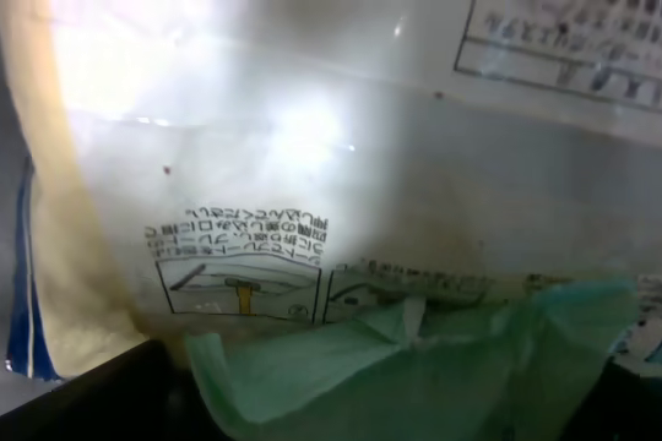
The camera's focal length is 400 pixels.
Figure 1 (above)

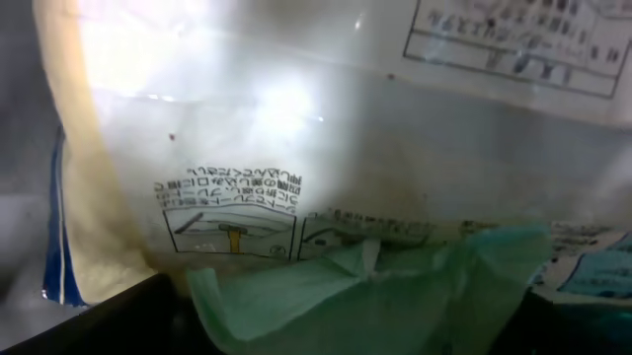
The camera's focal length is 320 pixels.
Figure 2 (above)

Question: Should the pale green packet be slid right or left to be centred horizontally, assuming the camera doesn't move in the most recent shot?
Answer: left

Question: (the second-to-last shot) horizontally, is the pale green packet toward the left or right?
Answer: right

